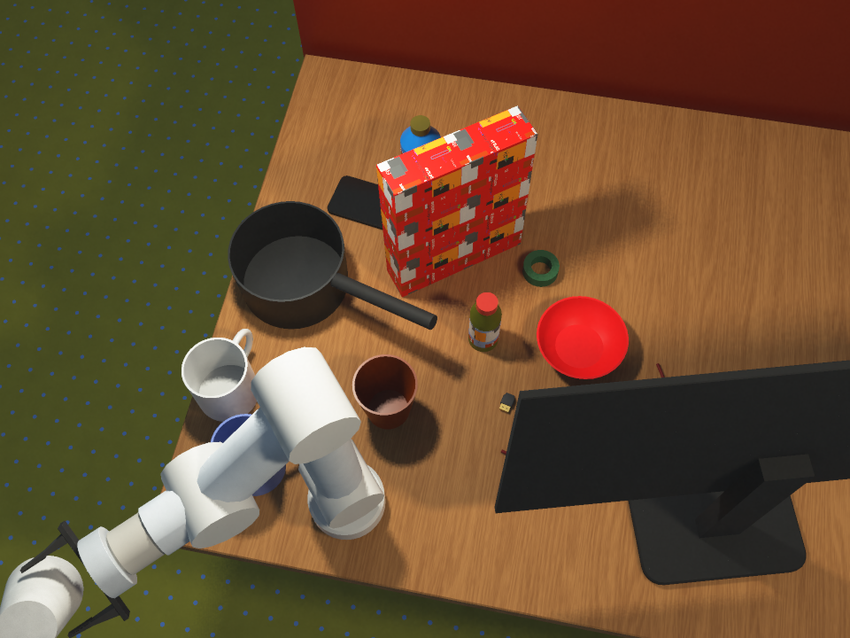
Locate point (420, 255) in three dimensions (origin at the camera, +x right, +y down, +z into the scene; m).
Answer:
(-0.007, -0.091, 1.301)

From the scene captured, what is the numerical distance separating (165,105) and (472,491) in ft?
6.15

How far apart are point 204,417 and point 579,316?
57.1 cm

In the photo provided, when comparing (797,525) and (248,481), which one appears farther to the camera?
(797,525)

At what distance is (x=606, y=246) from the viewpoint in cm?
142.1

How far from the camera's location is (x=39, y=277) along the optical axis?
95.64 inches

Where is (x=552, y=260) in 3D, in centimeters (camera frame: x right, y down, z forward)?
(19.7, -8.9, 138.9)

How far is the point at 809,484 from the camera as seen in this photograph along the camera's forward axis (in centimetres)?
124.8

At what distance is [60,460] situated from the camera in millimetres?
2202

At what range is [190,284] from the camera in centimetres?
241.3

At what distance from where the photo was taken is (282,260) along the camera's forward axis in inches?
55.61

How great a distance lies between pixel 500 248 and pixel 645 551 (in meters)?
0.50

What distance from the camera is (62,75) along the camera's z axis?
274.0 centimetres

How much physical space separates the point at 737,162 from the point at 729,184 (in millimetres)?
49

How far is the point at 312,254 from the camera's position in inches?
55.78

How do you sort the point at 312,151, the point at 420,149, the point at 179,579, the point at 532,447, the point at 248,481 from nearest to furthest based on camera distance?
the point at 532,447 < the point at 248,481 < the point at 420,149 < the point at 312,151 < the point at 179,579

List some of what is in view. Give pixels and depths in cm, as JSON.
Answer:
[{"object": "cup", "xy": [40, 599], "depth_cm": 90.9}, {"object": "plug", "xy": [506, 402], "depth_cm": 129.9}]

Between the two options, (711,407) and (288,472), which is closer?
(711,407)
